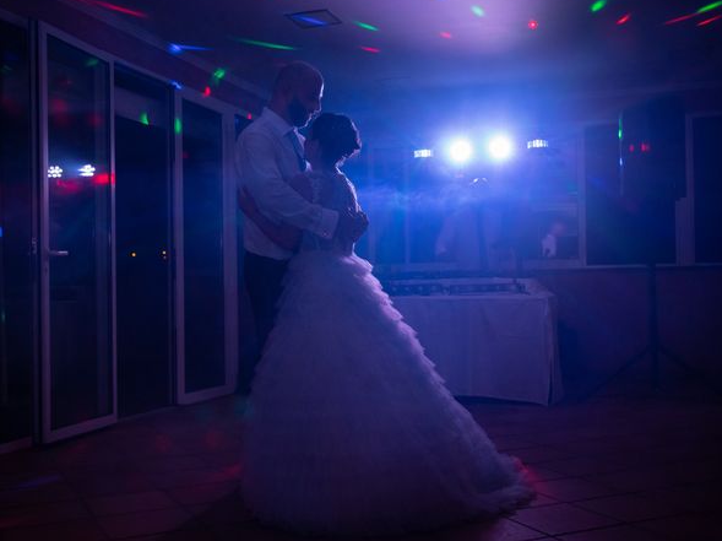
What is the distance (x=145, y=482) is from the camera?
10.1 feet

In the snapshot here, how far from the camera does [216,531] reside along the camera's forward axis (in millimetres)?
2377

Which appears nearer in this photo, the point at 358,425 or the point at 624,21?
the point at 358,425

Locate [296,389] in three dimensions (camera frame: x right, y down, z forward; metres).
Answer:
(-0.20, 0.37, 2.17)

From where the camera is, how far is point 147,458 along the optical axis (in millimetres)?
3578

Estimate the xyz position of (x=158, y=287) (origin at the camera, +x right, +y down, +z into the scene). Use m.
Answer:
(-2.11, 0.18, 7.28)

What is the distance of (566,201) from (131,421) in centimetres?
479

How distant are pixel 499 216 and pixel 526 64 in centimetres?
166

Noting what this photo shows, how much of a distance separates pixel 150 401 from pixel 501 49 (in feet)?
12.8

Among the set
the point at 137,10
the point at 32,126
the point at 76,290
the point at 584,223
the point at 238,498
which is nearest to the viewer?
the point at 238,498

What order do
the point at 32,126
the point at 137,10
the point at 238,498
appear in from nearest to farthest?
the point at 238,498, the point at 32,126, the point at 137,10

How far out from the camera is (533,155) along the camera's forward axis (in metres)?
7.18

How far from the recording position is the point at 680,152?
5.25m

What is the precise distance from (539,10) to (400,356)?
3.31 metres

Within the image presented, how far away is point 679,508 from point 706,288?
187 inches

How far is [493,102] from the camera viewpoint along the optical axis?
7306 millimetres

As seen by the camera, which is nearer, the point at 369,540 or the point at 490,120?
the point at 369,540

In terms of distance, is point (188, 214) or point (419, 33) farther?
point (188, 214)

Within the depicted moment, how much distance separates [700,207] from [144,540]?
6326 millimetres

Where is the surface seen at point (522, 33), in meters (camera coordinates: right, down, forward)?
(1.19, -1.74, 5.19)

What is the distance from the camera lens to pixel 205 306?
21.2 feet

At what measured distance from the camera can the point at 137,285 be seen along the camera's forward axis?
7.23 metres

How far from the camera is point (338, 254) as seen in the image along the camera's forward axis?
2371 millimetres
